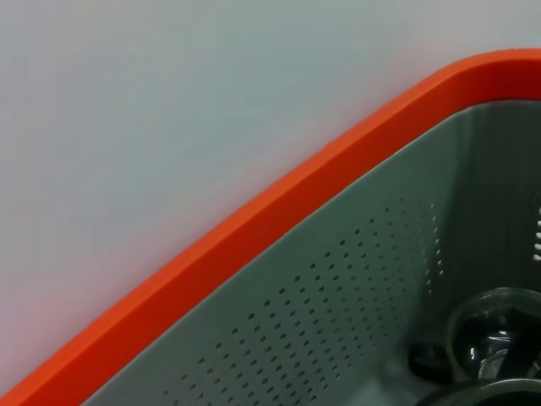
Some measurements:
Query: Note to self: check how much farther pixel [407, 348] is from the camera than pixel [314, 196].
Result: I'd say 0.098m.
Query: Pixel [18, 194] and pixel [222, 260]: which one is nearer to the camera?
Result: It's pixel [18, 194].
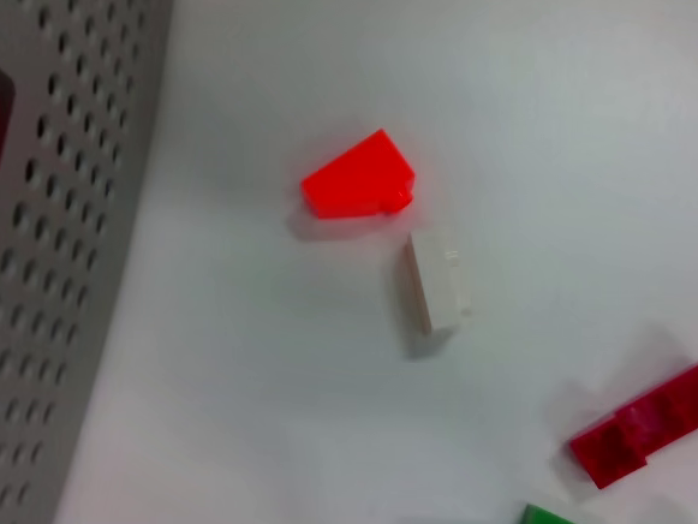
Query: The red wedge at [359, 177] and the bin wall at [45, 280]: which one is nearer to the camera?
Result: It's the bin wall.
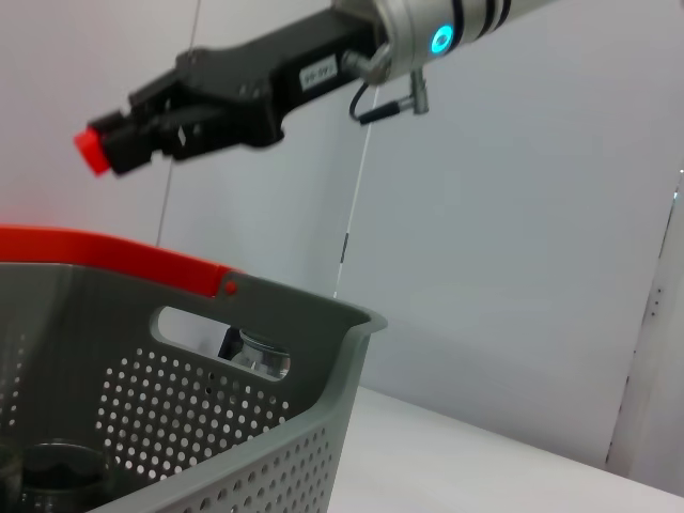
Query: Pixel [183, 187] and pixel [80, 156]: which one is nearer to the camera?
Result: It's pixel [80, 156].
